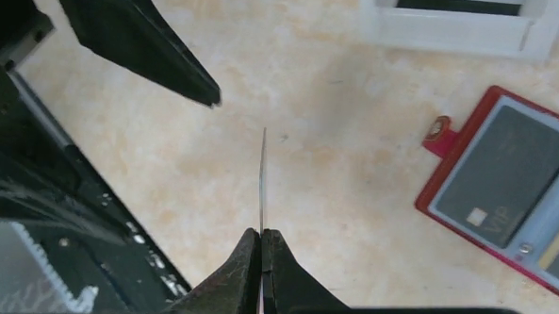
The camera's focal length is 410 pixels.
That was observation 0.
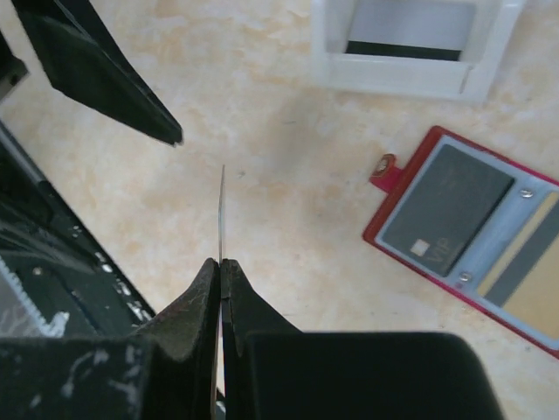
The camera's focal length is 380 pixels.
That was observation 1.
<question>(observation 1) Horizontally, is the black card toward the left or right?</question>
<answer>Right</answer>
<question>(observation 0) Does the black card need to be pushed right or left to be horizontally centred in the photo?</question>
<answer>Left</answer>
